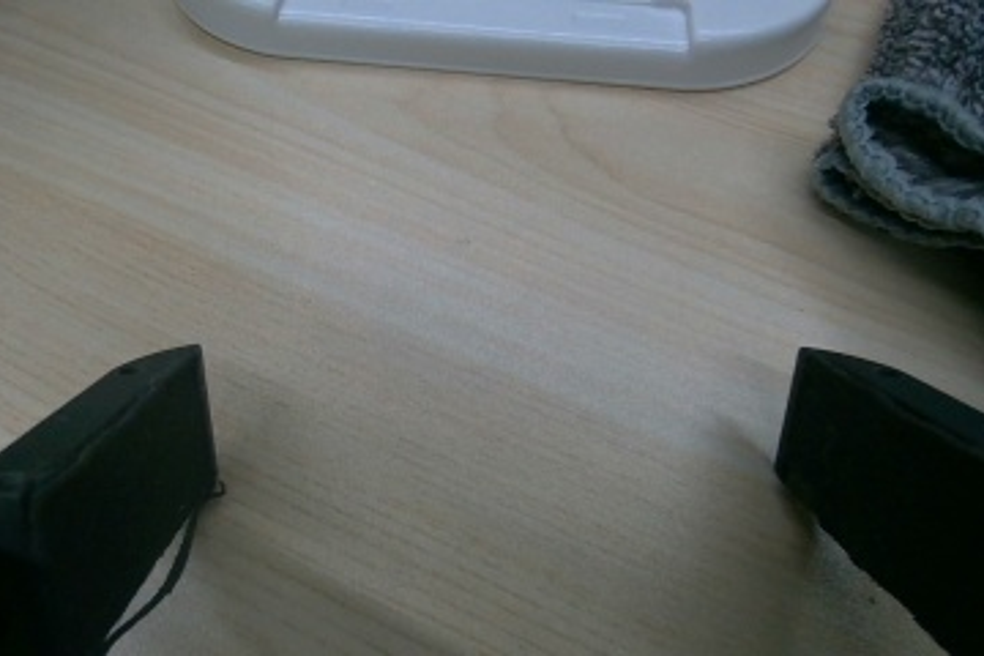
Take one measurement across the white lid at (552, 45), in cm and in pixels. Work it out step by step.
Actual size ≈ 13.5 cm
Opposite edges: (236, 45), (810, 45)
Size in the image = 810 - 236 = 574 px
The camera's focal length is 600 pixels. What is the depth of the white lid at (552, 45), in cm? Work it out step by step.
Distance from the camera = focal length × actual size / size in the image = 600 × 13.5 / 574 = 14.1 cm
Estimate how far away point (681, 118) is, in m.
0.13
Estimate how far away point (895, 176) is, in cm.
10.0
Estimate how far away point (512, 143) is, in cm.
13.0
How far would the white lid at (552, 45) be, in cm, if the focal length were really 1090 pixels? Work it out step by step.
Distance from the camera = focal length × actual size / size in the image = 1090 × 13.5 / 574 = 25.6 cm
